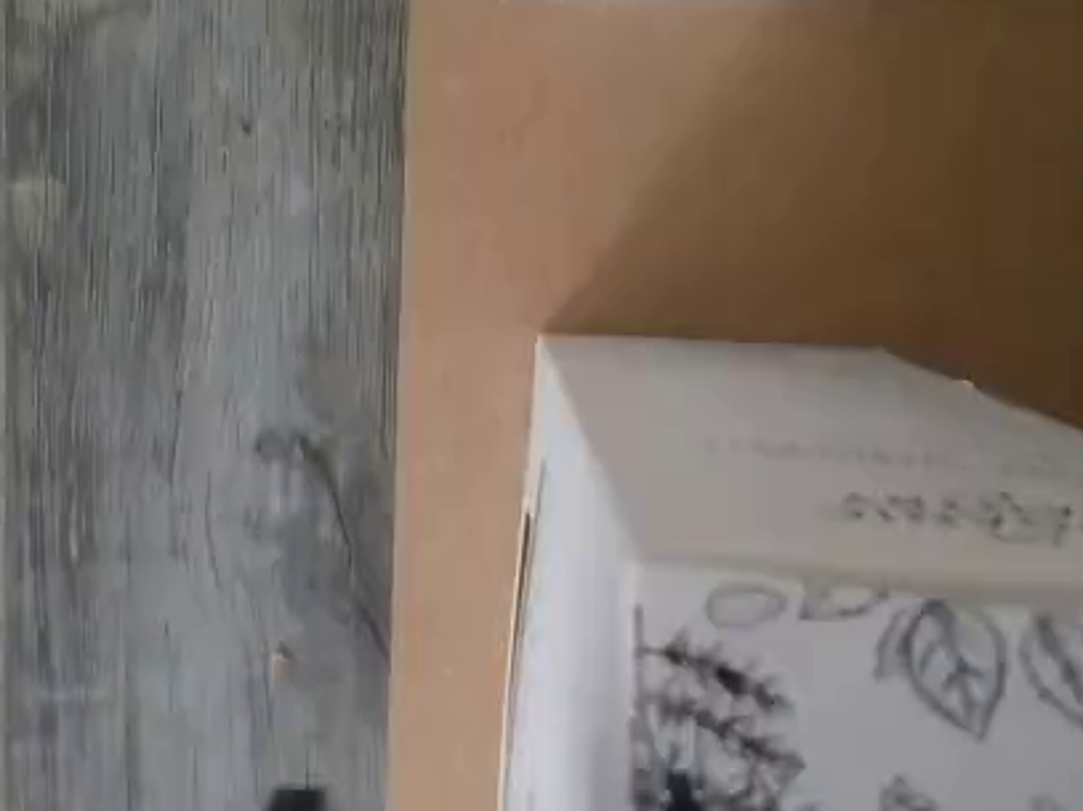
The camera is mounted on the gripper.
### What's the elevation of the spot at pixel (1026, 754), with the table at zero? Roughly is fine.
19 centimetres

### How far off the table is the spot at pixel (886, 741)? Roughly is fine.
19 centimetres

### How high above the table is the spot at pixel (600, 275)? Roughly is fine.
0 centimetres

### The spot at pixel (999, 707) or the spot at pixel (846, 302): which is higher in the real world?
the spot at pixel (999, 707)

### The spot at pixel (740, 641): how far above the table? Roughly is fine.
19 centimetres

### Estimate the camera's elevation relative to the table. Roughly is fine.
30 centimetres

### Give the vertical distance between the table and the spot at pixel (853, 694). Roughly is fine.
19 centimetres

